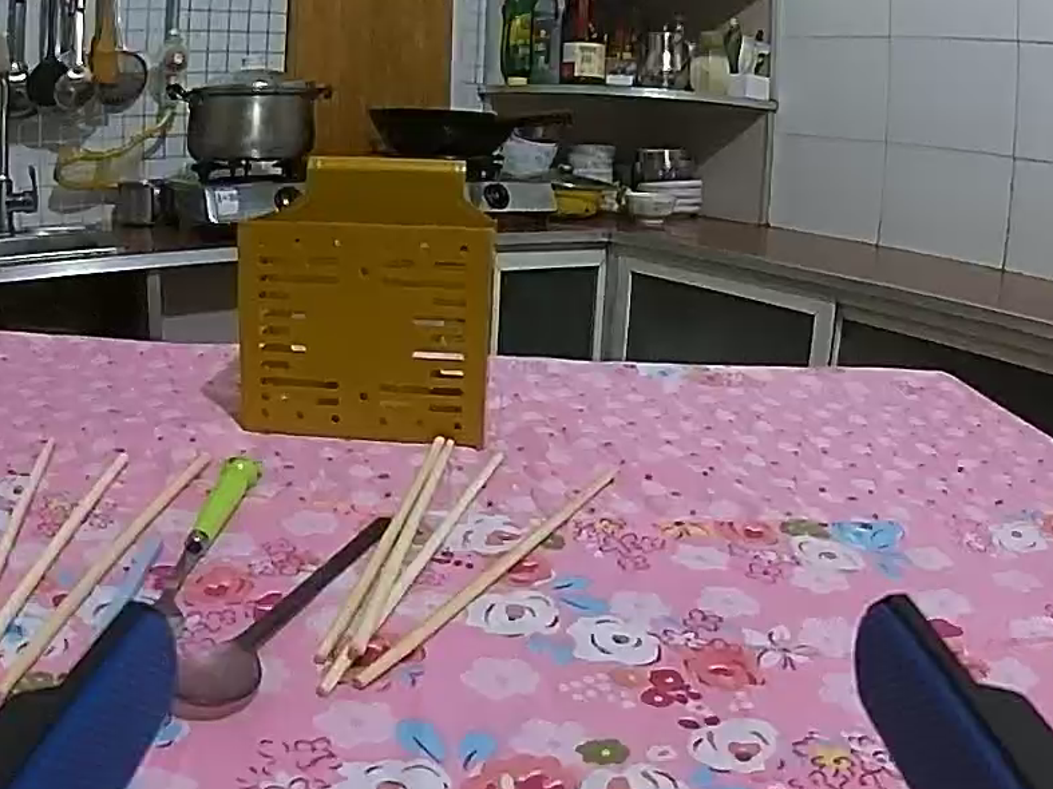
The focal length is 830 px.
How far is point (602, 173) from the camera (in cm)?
213.3
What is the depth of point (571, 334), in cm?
168.6
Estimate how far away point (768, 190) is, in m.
2.021
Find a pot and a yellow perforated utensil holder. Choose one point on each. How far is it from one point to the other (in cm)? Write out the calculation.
Pot: pixel (258, 113), depth ~ 139.1 cm
Yellow perforated utensil holder: pixel (371, 282), depth ~ 47.4 cm
Offset in the image plane ~ 54.8 cm
Depth offset = 139.1 - 47.4 = 91.7 cm
Straight-line distance = sqrt(offset in the image plane**2 + depth offset**2) = sqrt(54.8**2 + 91.7**2) = 106.8 cm
